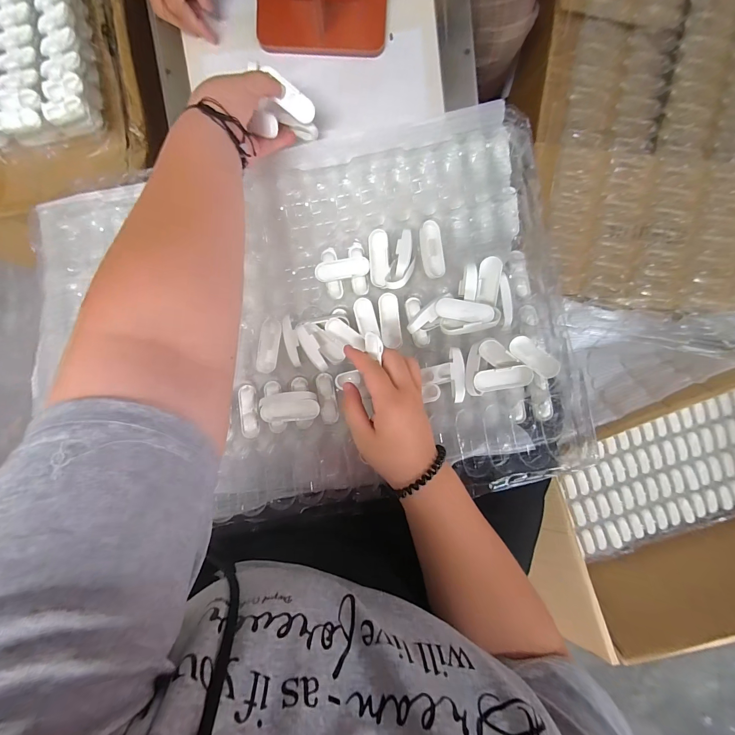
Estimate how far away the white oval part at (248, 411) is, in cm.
38.6
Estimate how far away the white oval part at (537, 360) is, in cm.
36.4
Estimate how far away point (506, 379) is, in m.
0.35
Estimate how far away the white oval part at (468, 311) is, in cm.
36.5
